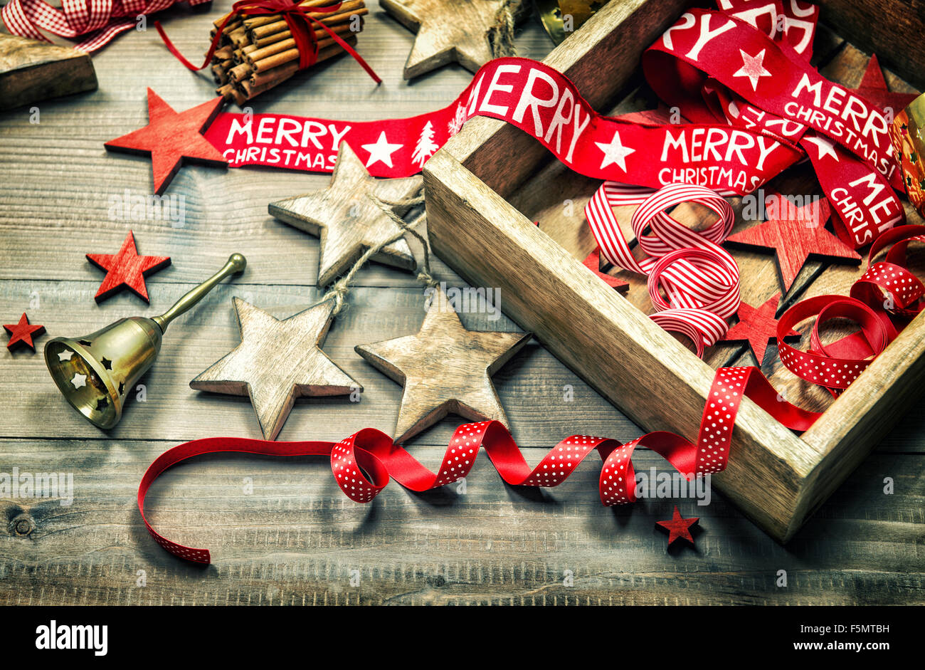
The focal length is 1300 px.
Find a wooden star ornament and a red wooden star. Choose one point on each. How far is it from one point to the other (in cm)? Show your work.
Wooden star ornament: at (444, 369), depth ≈ 62.6 cm
Red wooden star: at (795, 236), depth ≈ 64.7 cm
Gap across the image ≈ 18.6 cm
Depth gap = 64.7 - 62.6 = 2.1 cm
Straight-line distance = √(gap across the image² + depth gap²) = √(18.6² + 2.1²) = 18.7 cm
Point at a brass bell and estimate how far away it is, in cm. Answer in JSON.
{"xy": [117, 355], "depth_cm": 60.3}
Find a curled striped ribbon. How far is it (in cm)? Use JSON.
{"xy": [674, 255], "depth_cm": 63.4}
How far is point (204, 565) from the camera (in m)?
0.59
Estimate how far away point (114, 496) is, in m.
0.61
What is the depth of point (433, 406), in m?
0.62
